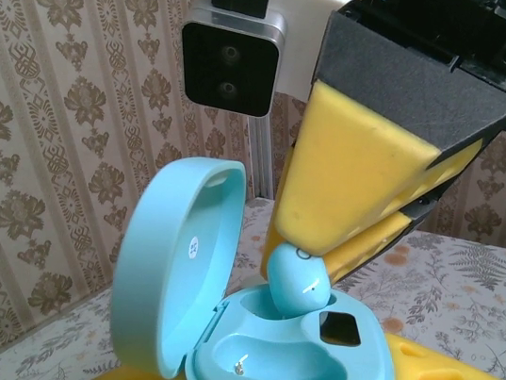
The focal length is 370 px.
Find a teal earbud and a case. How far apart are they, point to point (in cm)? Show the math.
Teal earbud: at (297, 282), depth ≈ 8.9 cm
Case: at (288, 372), depth ≈ 7.1 cm
Gap in the image plane ≈ 1.5 cm
Depth gap = 8.9 − 7.1 = 1.8 cm
Distance = √(gap in the image plane² + depth gap²) = √(1.5² + 1.8²) = 2.3 cm
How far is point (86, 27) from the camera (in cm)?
54.5
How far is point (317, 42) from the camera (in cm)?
15.9
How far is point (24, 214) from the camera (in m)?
0.525
